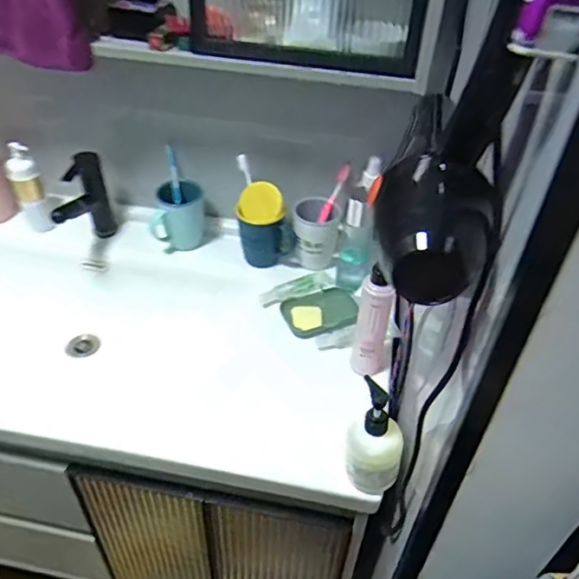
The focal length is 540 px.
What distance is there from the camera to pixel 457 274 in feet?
1.144

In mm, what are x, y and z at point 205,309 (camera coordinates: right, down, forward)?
(-162, 38, 1045)

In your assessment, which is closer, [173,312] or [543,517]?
[543,517]

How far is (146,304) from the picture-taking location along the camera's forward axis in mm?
1052

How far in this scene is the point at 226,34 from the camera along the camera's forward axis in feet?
2.447

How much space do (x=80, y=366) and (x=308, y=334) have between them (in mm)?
474

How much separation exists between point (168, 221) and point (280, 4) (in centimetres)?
43.1

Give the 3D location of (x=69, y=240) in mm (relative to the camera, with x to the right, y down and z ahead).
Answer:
(-426, -96, 1048)

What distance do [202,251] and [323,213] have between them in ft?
0.781

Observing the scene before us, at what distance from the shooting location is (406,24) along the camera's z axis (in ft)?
2.309

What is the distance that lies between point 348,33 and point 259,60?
0.129m

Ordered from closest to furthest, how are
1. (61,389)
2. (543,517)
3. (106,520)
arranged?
(543,517)
(106,520)
(61,389)

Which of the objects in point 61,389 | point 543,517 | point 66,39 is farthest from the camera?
point 61,389

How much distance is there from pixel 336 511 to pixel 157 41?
68.6 cm

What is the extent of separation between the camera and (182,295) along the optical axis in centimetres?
104.4

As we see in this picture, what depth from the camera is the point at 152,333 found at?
1060mm

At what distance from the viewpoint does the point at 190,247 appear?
1021 millimetres

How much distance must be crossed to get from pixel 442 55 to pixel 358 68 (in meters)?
0.110

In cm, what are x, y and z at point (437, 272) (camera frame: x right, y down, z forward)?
(9.5, -1.1, 34.8)

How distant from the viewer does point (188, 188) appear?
3.319 feet

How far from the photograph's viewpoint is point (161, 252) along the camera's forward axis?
1.026 m

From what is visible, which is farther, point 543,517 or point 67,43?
point 67,43
